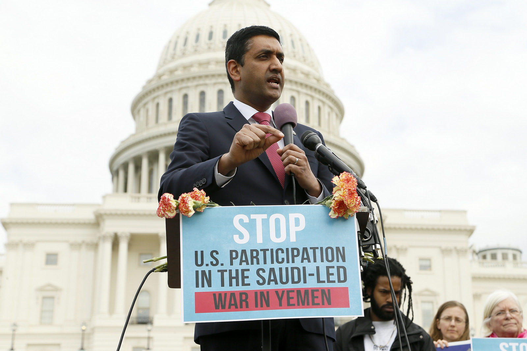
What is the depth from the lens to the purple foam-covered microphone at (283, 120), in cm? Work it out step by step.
Opposite edges: (282, 103), (293, 143)
Physical size across the view ~ 24.1 cm
Size in the image = sqrt((293 - 282)**2 + (143 - 103)**2) = 41 px
Focal length ~ 630 px
Distance from the camera = focal length * physical size / size in the image = 630 * 24.1 / 41 = 370.3 cm
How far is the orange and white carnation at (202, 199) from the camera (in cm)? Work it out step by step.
Opposite edges: (196, 187), (196, 210)
Physical size across the view ~ 10.7 cm
Size in the image = 210 - 187 = 23 px
Distance from the camera = focal length * physical size / size in the image = 630 * 10.7 / 23 = 293.1 cm
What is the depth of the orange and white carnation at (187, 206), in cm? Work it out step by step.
Opposite edges: (186, 193), (188, 217)
Physical size across the view ~ 11.4 cm
Size in the image = sqrt((188 - 186)**2 + (217 - 193)**2) = 24 px
Distance from the camera = focal length * physical size / size in the image = 630 * 11.4 / 24 = 299.2 cm
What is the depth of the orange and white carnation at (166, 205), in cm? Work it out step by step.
Opposite edges: (168, 193), (161, 217)
Physical size across the view ~ 12.1 cm
Size in the image = sqrt((168 - 161)**2 + (217 - 193)**2) = 25 px
Distance from the camera = focal length * physical size / size in the image = 630 * 12.1 / 25 = 304.9 cm
